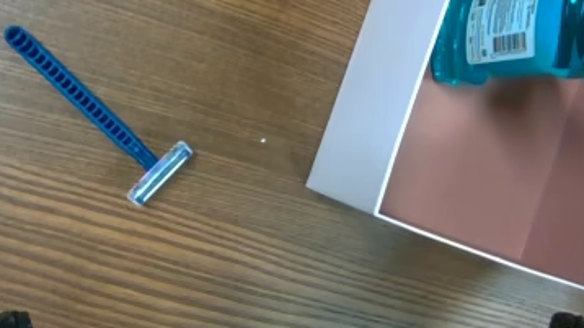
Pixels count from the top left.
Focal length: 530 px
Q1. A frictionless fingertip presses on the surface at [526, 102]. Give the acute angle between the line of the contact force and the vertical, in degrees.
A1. ~2°

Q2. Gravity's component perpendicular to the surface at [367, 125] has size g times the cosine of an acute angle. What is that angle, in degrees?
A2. ~89°

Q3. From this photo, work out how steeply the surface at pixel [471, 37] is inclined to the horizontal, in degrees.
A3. ~89°

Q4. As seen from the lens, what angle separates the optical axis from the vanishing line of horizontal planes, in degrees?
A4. ~70°

